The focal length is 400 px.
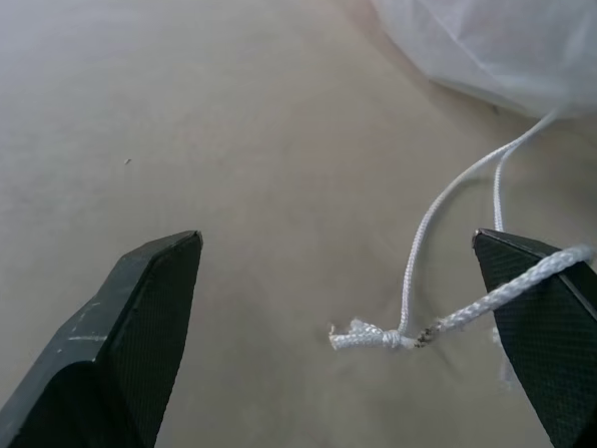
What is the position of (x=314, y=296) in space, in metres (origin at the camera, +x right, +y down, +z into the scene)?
(0.005, 0.023, 0.128)

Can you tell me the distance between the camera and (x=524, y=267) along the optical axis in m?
0.080

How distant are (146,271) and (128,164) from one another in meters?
0.084

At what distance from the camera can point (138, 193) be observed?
13.8 cm

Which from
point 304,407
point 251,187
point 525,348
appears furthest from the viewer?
point 251,187

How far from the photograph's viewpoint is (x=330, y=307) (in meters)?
0.126

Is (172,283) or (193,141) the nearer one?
(172,283)

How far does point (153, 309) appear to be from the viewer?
0.070m

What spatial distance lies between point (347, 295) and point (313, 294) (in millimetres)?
11

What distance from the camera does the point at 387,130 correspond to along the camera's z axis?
184 millimetres

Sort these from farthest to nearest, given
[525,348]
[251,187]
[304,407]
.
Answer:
[251,187]
[304,407]
[525,348]

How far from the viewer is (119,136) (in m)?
0.148

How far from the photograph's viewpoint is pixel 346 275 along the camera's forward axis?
13.5cm

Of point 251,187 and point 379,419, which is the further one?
point 251,187

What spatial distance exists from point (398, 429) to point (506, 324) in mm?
44

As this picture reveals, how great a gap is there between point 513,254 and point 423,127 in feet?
0.393

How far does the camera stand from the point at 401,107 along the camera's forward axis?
0.193 meters

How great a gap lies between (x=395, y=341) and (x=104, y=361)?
0.270ft

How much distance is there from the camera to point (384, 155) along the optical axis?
0.571 ft

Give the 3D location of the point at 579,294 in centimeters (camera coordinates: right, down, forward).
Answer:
(4.7, 1.2, 6.5)

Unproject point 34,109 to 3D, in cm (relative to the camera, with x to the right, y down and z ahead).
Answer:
(-9.8, -4.3, 14.5)

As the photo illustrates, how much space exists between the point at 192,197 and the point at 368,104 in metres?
0.098

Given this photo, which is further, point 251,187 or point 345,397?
point 251,187
